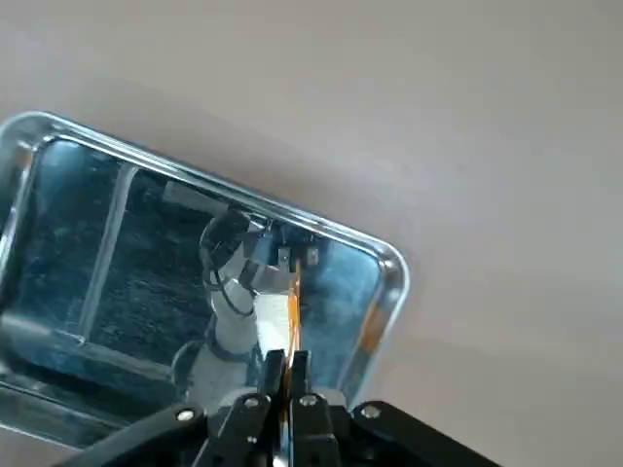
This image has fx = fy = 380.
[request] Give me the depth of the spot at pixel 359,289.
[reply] 25.9 cm or so.
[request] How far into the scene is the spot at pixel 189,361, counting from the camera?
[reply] It's about 26.5 cm away.
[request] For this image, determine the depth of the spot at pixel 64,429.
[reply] About 25.7 cm from the camera.
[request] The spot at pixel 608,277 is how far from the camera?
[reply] I'd say 26.2 cm.
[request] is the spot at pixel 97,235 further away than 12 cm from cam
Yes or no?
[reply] yes
